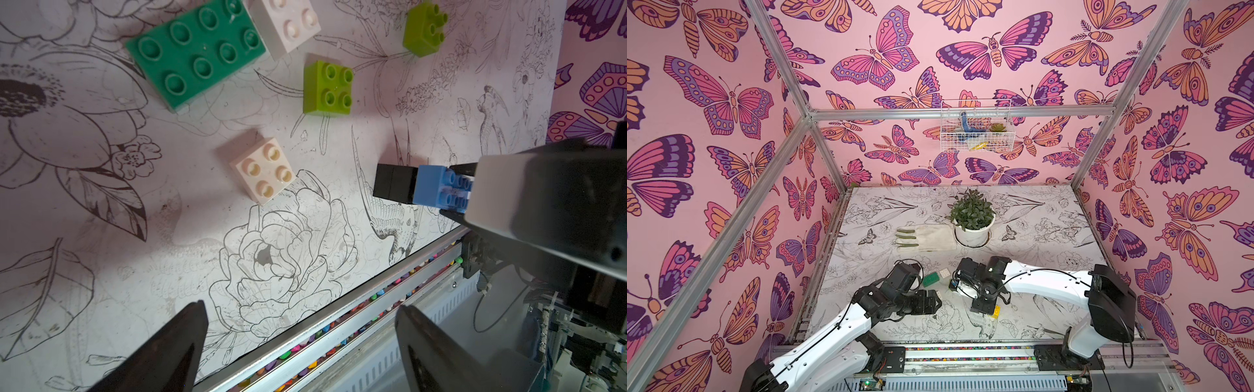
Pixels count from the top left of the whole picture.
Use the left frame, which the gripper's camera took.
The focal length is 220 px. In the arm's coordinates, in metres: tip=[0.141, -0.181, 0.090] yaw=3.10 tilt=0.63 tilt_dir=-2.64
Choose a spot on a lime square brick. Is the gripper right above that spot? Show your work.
Lime square brick: at (328, 86)
Going straight down, the gripper lands at: (245, 248)
Offset right in the picture ≈ 0.056 m
Offset up in the picture ≈ 0.109 m
Picture right, in the arm's axes = (cos(yaw), sin(yaw)) = (cos(3.10), sin(3.10)) = (-0.999, 0.042)
Picture up, in the arm's axes = (-sin(yaw), cos(yaw)) = (-0.042, -0.999)
Move = offset right × picture right + offset up × picture up = 0.056 × (-0.999, 0.042) + 0.109 × (-0.042, -0.999) = (-0.061, -0.107) m
Goal = tip + move = (0.141, -0.181) + (-0.061, -0.107) = (0.080, -0.288) m
Length of the move = √((-0.061)² + (-0.107)²) = 0.123 m
Lined up (within 0.02 m)? 0.123 ≥ 0.02, so no
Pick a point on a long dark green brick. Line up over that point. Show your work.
Long dark green brick: at (197, 50)
Going straight down, the gripper lands at: (245, 248)
Offset right in the picture ≈ -0.027 m
Offset up in the picture ≈ 0.115 m
Picture right, in the arm's axes = (cos(yaw), sin(yaw)) = (cos(3.10), sin(3.10)) = (-0.999, 0.042)
Picture up, in the arm's axes = (-sin(yaw), cos(yaw)) = (-0.042, -0.999)
Move = offset right × picture right + offset up × picture up = -0.027 × (-0.999, 0.042) + 0.115 × (-0.042, -0.999) = (0.022, -0.116) m
Goal = tip + move = (0.141, -0.181) + (0.022, -0.116) = (0.163, -0.297) m
Length of the move = √(0.022² + (-0.116)²) = 0.118 m
Lined up before the move (within 0.02 m)? 0.118 ≥ 0.02, so no
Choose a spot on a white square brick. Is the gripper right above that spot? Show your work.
White square brick: at (284, 24)
Going straight down, the gripper lands at: (245, 248)
Offset right in the picture ≈ 0.023 m
Offset up in the picture ≈ 0.138 m
Picture right, in the arm's axes = (cos(yaw), sin(yaw)) = (cos(3.10), sin(3.10)) = (-0.999, 0.042)
Picture up, in the arm's axes = (-sin(yaw), cos(yaw)) = (-0.042, -0.999)
Move = offset right × picture right + offset up × picture up = 0.023 × (-0.999, 0.042) + 0.138 × (-0.042, -0.999) = (-0.029, -0.137) m
Goal = tip + move = (0.141, -0.181) + (-0.029, -0.137) = (0.112, -0.318) m
Length of the move = √((-0.029)² + (-0.137)²) = 0.140 m
Lined up (within 0.02 m)? 0.140 ≥ 0.02, so no
